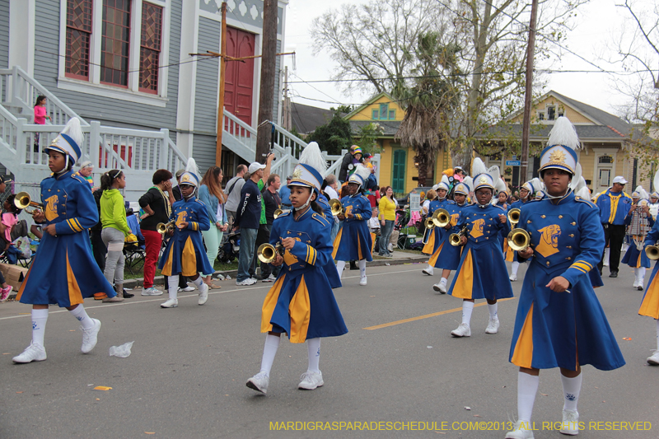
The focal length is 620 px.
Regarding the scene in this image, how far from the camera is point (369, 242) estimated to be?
11688mm

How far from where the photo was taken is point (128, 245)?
11484mm

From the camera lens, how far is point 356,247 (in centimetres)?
1147

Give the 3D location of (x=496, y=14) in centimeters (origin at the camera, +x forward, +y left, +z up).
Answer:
(2797, -759, 933)

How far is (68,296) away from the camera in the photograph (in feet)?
19.2

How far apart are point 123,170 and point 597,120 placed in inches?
1325

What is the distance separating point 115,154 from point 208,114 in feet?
20.2

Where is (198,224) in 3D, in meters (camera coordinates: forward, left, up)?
(8.77, 1.86, -0.07)

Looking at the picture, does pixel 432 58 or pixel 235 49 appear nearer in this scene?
pixel 235 49

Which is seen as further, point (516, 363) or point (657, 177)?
point (657, 177)

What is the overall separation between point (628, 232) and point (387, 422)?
11.7 m

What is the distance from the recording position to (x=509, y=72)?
26.3 m

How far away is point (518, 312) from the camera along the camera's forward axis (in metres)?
4.52

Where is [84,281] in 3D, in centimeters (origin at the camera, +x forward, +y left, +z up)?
(603, 240, -61)

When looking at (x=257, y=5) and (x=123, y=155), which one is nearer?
(x=123, y=155)

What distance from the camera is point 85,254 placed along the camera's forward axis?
6.05m

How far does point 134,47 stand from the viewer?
17.6 m

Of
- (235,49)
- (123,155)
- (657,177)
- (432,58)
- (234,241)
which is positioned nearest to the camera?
(657,177)

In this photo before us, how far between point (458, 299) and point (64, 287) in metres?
6.57

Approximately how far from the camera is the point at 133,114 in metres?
17.8

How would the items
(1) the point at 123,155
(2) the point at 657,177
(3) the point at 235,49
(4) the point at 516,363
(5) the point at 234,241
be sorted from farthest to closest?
(3) the point at 235,49 → (1) the point at 123,155 → (5) the point at 234,241 → (2) the point at 657,177 → (4) the point at 516,363

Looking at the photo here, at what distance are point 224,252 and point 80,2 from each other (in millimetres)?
8380

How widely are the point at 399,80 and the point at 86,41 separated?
22.7 meters
